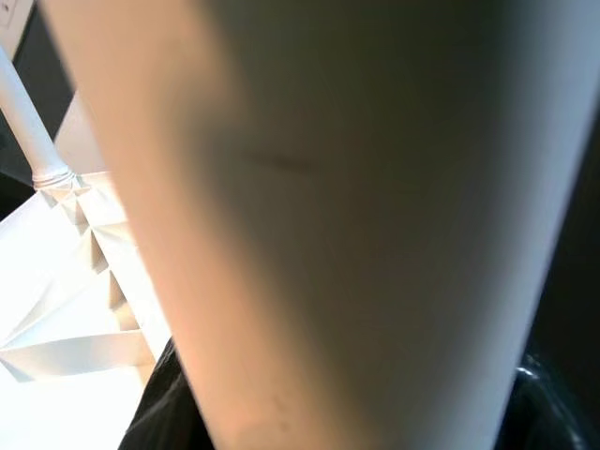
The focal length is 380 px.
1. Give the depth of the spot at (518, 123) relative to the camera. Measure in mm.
Roughly 50 millimeters
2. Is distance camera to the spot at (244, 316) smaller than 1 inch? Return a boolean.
False
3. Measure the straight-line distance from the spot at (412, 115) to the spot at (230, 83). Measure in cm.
Roughly 2.3 centimeters
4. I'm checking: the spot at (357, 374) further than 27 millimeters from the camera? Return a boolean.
True
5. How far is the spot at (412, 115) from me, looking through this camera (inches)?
Roughly 1.7 inches
